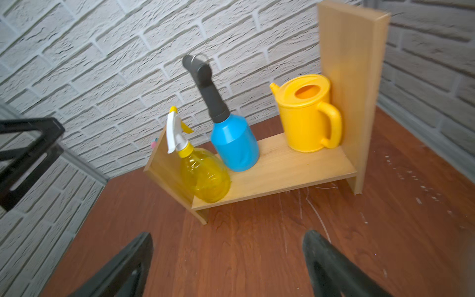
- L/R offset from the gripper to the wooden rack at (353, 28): 139 mm right
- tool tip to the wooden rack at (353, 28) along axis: 161 mm
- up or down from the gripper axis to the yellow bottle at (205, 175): down
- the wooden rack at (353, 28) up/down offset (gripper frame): 115 mm up
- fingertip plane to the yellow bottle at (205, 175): 220 mm
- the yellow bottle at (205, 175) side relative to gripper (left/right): left
